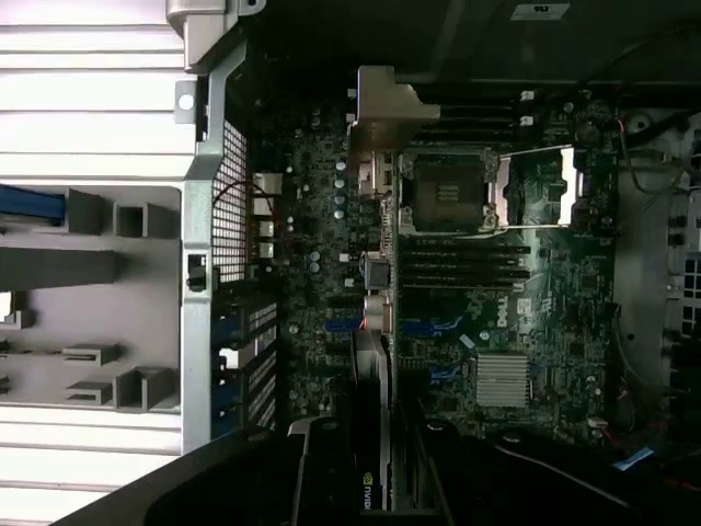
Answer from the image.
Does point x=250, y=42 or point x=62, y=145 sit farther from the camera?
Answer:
point x=62, y=145
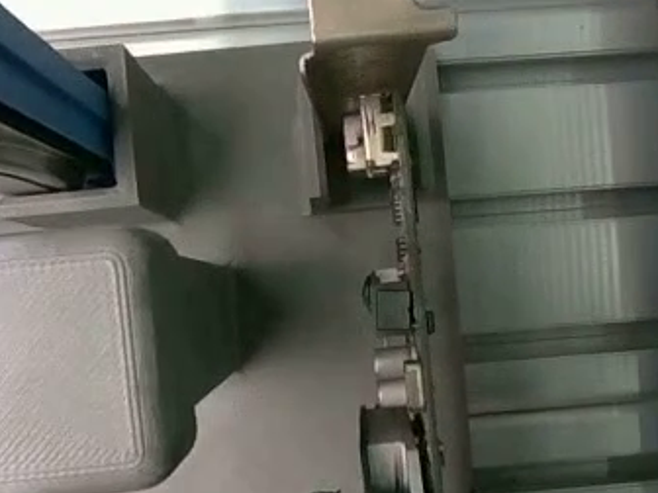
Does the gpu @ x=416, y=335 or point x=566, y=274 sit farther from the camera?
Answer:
point x=566, y=274
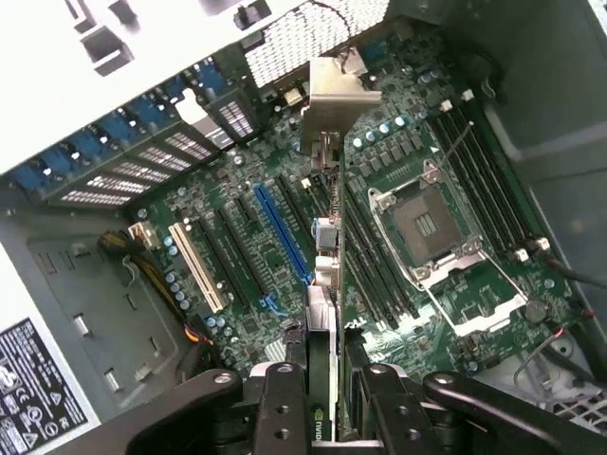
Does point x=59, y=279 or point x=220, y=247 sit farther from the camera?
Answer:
point x=220, y=247
